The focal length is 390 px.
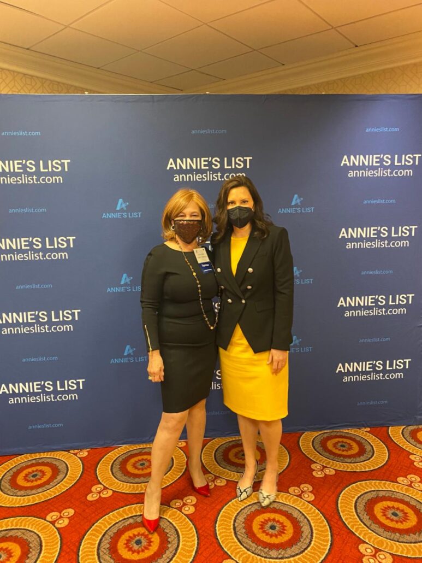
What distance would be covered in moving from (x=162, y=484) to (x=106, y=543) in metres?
0.47

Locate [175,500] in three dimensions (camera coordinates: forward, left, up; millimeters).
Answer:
(2104, 193, -1192)

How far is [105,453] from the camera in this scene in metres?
2.57

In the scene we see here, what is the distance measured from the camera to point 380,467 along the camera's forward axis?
2363 millimetres

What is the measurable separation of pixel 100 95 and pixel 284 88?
8.02ft

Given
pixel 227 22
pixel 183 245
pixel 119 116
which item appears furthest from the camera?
pixel 227 22

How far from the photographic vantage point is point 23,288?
7.93 ft

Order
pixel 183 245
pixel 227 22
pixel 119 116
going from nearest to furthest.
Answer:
pixel 183 245 → pixel 119 116 → pixel 227 22

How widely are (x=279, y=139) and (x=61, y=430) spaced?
7.87ft

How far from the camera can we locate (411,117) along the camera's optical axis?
8.13 feet

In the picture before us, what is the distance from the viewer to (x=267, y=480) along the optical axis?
6.88 ft

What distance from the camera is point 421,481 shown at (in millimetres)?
2223

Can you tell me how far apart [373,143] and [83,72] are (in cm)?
296

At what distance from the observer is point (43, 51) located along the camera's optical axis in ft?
11.3

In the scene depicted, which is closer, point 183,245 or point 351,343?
point 183,245

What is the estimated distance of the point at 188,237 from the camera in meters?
1.89

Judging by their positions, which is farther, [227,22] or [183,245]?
[227,22]

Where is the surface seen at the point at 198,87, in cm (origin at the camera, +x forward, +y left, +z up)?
(448, 15, 225)

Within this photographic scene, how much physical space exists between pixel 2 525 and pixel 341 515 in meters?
1.73

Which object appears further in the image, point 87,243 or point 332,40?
point 332,40

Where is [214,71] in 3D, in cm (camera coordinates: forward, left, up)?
(396, -3, 215)

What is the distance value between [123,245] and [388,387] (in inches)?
83.2

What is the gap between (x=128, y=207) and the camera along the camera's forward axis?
95.0 inches
